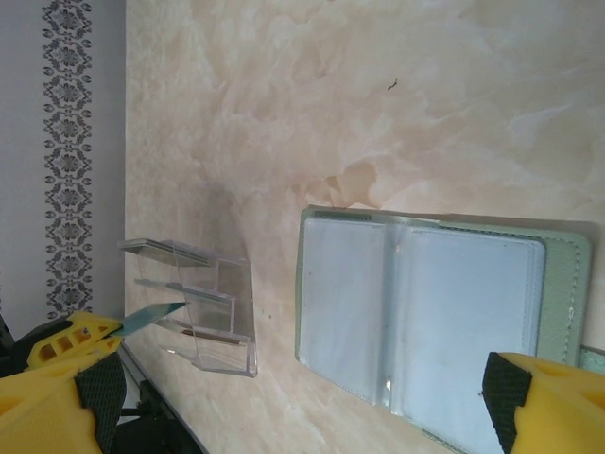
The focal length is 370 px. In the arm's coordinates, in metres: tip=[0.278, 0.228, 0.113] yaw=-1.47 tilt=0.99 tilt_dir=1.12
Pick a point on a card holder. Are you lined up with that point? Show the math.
Card holder: at (416, 312)
Spot straight below the gripper: (488, 315)
Offset right in the picture ≈ -0.035 m
Offset up in the picture ≈ -0.004 m
Picture right, in the arm's axes = (cos(yaw), sin(yaw)) = (cos(-1.47), sin(-1.47)) = (0.101, -0.995)
Picture up, in the arm's axes = (-sin(yaw), cos(yaw)) = (0.995, 0.101)
Move = offset right × picture right + offset up × picture up = -0.035 × (0.101, -0.995) + (-0.004) × (0.995, 0.101) = (-0.008, 0.034) m
Goal = tip + move = (0.278, 0.228) + (-0.008, 0.034) = (0.270, 0.262) m
Distance to move = √((-0.008)² + 0.034²) = 0.035 m
Lined up (within 0.02 m)? 0.035 ≥ 0.02, so no
